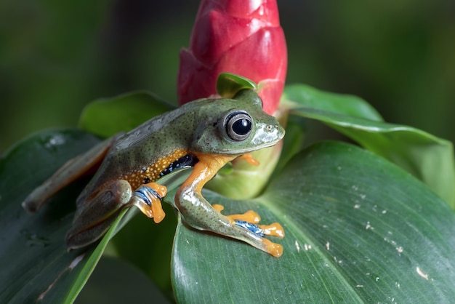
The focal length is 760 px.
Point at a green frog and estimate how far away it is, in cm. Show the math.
Position in the image: (168, 154)
Edges: (25, 206), (282, 137)
Apparent size = √((282 - 25)² + (206 - 137)²) = 266 px
Actual size ≈ 6.6 cm
Depth = focal length × actual size / apparent size = 760 × 6.6 / 266 = 18.9 cm
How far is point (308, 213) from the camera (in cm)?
19.2
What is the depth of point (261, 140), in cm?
18.8
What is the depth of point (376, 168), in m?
0.202
